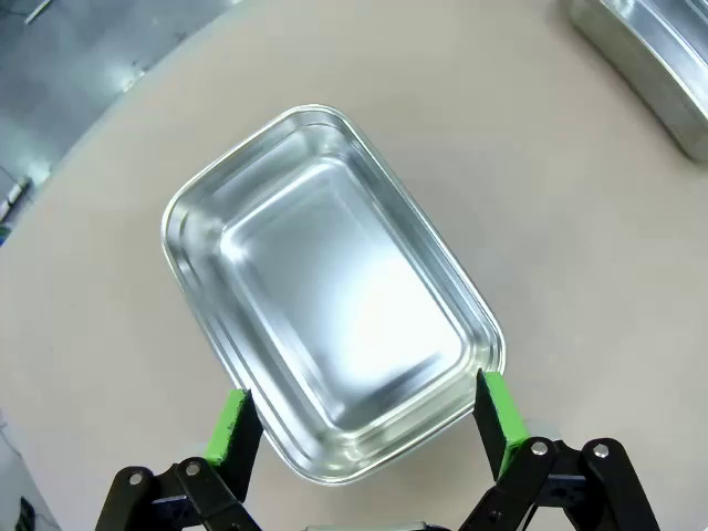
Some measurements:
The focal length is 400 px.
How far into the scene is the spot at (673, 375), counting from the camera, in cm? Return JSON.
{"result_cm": 21.2}
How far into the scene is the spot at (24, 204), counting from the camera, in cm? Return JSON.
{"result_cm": 144.3}
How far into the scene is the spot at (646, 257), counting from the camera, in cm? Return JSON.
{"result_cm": 22.6}
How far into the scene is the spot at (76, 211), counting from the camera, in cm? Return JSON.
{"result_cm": 29.3}
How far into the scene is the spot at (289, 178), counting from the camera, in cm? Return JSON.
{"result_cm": 26.7}
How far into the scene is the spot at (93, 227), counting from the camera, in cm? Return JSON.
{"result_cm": 28.8}
